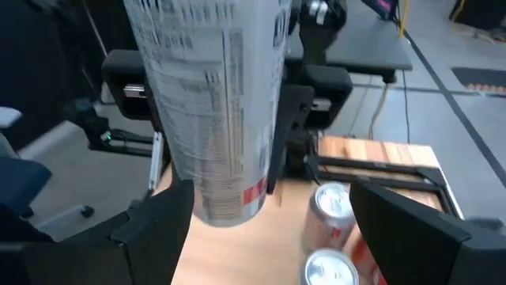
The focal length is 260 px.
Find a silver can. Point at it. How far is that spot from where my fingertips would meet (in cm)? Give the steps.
Where the fingertips would meet: pixel (274, 187), depth ≈ 10.9 cm
Silver can: pixel (329, 269), depth ≈ 27.5 cm
Ahead = object depth - fingertip depth = 27.5 - 10.9 = 16.6 cm
Right of the fingertips ≈ 7.5 cm
Down from the fingertips ≈ 11.7 cm
Straight-line distance = sqrt(ahead^2 + right^2 + down^2) = sqrt(16.6^2 + 7.5^2 + 11.7^2) = 21.6 cm
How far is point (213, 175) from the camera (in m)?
0.128
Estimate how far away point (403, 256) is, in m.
0.076
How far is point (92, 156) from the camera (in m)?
1.890
